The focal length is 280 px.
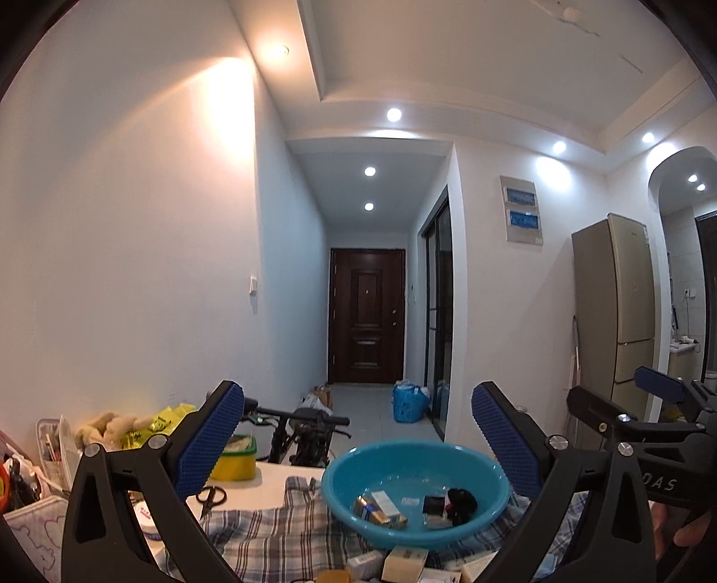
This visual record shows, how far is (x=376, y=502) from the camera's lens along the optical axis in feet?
1.323

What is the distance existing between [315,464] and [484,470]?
0.967m

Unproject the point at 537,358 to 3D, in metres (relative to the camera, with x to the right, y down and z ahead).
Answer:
(1.246, 0.390, 1.584)

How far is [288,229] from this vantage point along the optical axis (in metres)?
2.054

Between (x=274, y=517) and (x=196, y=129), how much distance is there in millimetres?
1170

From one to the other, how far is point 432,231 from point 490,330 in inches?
68.23

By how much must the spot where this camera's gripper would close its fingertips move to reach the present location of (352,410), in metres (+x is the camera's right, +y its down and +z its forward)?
(-0.059, 1.224, 2.916)

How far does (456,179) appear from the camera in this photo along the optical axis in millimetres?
1743

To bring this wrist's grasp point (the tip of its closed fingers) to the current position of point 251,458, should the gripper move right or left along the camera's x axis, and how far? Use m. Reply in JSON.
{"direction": "left", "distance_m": 0.238}

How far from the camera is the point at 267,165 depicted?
1.488m

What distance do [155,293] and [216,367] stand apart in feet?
1.536

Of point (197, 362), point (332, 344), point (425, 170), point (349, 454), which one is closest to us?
point (349, 454)

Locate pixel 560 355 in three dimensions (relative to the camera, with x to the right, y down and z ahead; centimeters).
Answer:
(146.4, 38.5, 157.1)

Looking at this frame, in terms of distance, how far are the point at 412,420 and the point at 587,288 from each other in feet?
6.915

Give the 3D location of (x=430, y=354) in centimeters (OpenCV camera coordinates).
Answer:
(85.4, 61.2, 311.3)

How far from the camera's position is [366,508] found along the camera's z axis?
1.238ft

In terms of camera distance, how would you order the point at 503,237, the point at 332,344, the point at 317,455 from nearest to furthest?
the point at 317,455, the point at 503,237, the point at 332,344

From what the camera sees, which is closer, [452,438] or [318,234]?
[452,438]

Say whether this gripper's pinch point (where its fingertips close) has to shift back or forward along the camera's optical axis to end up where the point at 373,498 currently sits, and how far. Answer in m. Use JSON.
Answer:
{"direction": "forward", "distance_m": 0.286}

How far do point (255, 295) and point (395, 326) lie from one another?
9.975ft

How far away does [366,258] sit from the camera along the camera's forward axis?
4308 millimetres

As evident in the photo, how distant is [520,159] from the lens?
1652mm

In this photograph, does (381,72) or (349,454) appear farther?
(381,72)

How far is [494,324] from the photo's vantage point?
5.302 feet

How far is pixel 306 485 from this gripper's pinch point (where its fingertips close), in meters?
0.521

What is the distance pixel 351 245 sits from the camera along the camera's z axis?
169.40 inches
